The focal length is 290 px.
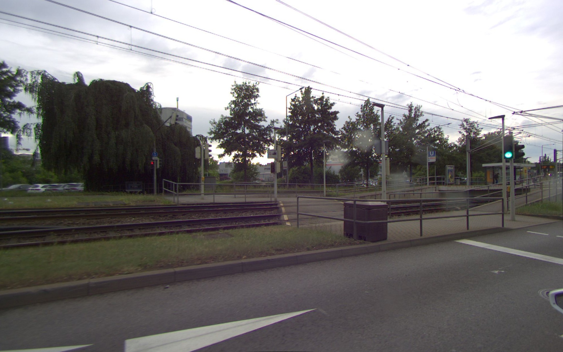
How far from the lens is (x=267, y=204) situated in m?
14.9

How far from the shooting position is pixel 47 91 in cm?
2207

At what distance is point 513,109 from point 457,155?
3546 cm

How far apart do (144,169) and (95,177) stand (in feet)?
16.5

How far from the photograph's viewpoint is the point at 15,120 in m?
20.5

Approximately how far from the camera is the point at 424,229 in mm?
8047

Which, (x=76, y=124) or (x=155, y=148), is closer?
(x=76, y=124)

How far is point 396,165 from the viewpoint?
4966 centimetres

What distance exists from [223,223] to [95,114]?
2096 cm

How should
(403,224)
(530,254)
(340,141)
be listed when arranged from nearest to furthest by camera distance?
(530,254) → (403,224) → (340,141)

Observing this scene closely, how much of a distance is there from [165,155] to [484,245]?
86.1 ft

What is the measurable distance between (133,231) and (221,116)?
77.6ft

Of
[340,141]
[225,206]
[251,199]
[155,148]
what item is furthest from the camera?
[340,141]

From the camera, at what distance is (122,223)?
827 centimetres

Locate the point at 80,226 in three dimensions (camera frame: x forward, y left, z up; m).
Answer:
(7.70, 5.41, -1.25)

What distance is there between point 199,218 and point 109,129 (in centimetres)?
1936

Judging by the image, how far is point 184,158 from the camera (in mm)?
28150

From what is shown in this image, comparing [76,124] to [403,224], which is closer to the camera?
[403,224]

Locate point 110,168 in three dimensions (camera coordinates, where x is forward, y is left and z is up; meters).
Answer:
(28.78, 17.28, 0.89)

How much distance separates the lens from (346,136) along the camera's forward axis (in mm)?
40503

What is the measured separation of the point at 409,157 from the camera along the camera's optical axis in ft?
151

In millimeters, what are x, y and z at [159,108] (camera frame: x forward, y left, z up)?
(30136, 12958, 7003)

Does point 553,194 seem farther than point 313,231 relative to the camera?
Yes
